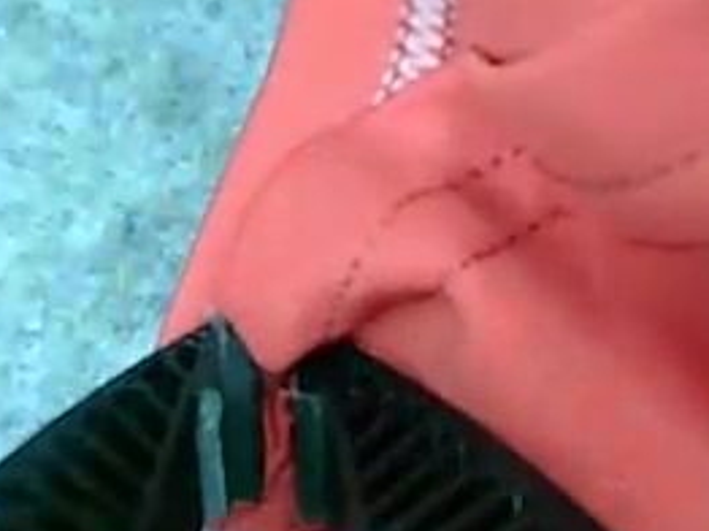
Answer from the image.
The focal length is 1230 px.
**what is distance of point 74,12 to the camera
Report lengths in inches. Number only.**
4.4

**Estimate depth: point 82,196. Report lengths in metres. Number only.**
0.116

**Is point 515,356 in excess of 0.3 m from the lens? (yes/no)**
No

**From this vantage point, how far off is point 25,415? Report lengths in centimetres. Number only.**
12.2

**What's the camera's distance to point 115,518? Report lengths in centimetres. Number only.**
9.2

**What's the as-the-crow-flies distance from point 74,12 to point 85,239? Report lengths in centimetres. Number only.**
2.2

